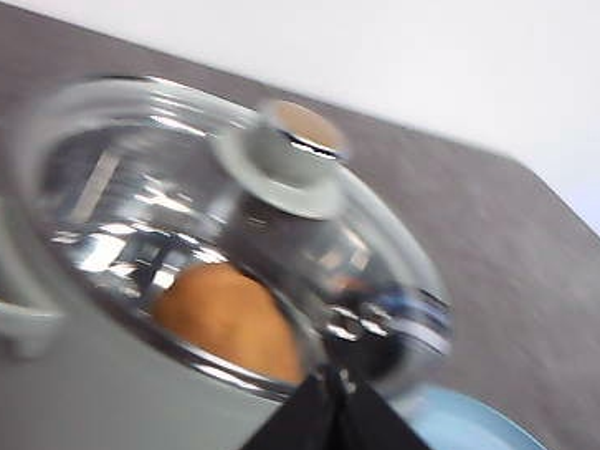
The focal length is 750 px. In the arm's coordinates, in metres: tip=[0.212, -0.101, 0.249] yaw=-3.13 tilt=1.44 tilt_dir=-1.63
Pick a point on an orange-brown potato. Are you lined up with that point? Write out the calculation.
Orange-brown potato: at (227, 318)
Where the gripper would land, going straight down: below the image
Error right in the image ≈ 0.012 m
Error up in the image ≈ 0.192 m
Image right, in the arm's axes = (cos(yaw), sin(yaw)) = (cos(-3.13), sin(-3.13)) = (-1.000, -0.012)
Image up, in the arm's axes = (-sin(yaw), cos(yaw)) = (0.012, -1.000)
Move = error right × image right + error up × image up = 0.012 × (-1.000, -0.012) + 0.192 × (0.012, -1.000) = (-0.010, -0.192) m
Goal = tip + move = (0.212, -0.101) + (-0.010, -0.192) = (0.202, -0.293) m
Length of the move = √((-0.010)² + (-0.192)²) = 0.192 m
Lined up (within 0.02 m)? 0.192 ≥ 0.02, so no
